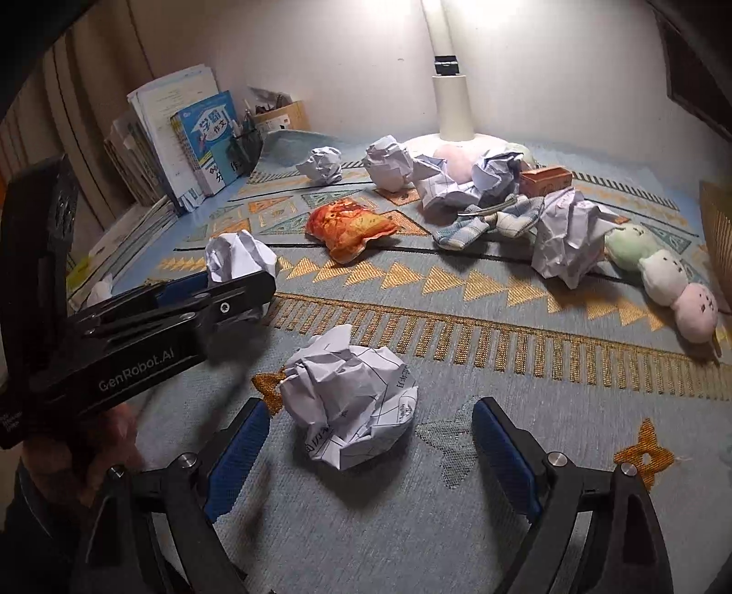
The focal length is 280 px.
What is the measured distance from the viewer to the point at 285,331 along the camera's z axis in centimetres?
17.4

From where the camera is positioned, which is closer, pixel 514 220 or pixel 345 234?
pixel 514 220

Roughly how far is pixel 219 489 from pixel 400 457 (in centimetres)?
7.5

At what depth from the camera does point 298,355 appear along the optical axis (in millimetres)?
109

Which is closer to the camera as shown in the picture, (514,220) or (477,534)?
(477,534)

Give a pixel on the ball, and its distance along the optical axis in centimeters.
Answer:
(238, 258), 14.7 centimeters

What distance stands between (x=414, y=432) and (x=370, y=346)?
0.179 ft

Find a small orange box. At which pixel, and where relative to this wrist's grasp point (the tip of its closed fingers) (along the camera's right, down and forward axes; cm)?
(547, 178), offset (13.8, -15.0, 3.7)

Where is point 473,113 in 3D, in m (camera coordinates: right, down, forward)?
(0.161, -0.324, 0.322)

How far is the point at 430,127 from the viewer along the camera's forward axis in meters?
0.37

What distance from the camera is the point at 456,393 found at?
0.12m

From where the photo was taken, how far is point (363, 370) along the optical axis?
0.341 ft

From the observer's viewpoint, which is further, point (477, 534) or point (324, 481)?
point (324, 481)

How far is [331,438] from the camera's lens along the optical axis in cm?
10.2

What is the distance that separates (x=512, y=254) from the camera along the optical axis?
0.17m

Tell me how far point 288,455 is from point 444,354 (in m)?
0.09

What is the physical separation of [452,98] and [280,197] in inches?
10.55

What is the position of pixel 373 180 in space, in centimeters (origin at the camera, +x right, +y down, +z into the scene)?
(0.5, -14.8, 26.4)

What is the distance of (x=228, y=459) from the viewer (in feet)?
0.24
